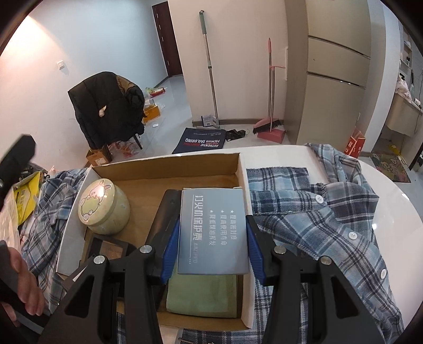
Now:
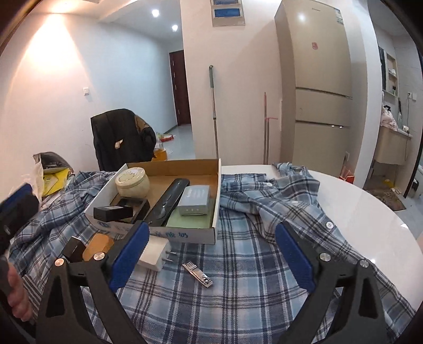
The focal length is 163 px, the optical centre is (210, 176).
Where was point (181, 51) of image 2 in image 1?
[165, 2]
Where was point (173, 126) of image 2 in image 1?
[164, 78]
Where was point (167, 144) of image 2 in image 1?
[159, 98]
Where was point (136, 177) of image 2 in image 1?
[103, 206]
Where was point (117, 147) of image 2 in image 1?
[101, 115]
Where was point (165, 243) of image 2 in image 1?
[175, 333]
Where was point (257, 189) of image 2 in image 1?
[304, 211]
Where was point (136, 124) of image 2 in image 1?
[120, 86]
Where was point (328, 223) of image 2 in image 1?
[383, 272]
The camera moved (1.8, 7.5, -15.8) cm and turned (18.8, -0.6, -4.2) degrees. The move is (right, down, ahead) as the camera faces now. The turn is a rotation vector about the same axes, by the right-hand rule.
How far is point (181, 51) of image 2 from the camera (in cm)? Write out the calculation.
Same point in image 1: (165, 2)
Lens distortion: too large to triangulate
Depth ≈ 329.2 cm
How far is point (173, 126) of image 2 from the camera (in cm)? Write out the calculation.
Same point in image 1: (164, 78)
Lens distortion: too large to triangulate
Depth ≈ 415.8 cm
